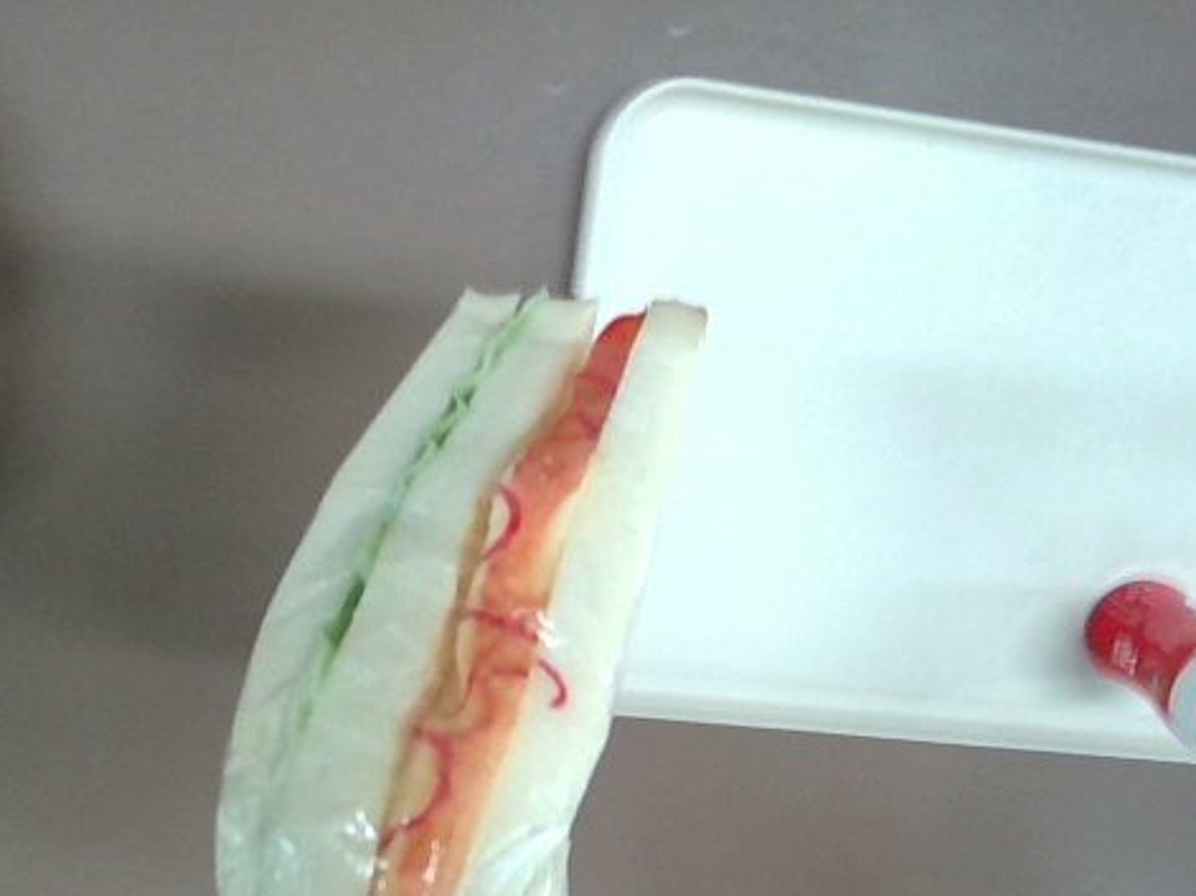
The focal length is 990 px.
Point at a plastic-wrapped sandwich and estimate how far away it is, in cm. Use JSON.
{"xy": [420, 729], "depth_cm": 11.6}
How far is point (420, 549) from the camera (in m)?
0.13
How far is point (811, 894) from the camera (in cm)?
50.6
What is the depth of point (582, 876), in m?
0.49
